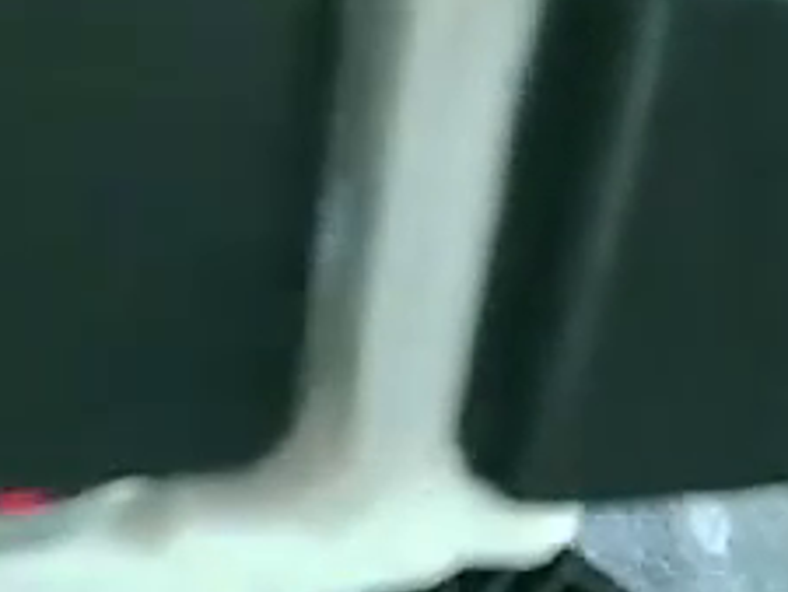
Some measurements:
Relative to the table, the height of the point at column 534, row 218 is 6.5 inches.
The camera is 8.3 inches above the table.
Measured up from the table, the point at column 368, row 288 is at 6.3 inches.
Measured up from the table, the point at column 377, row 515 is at 5.8 inches.
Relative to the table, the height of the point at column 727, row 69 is 6.9 inches.
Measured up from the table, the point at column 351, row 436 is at 6.0 inches.
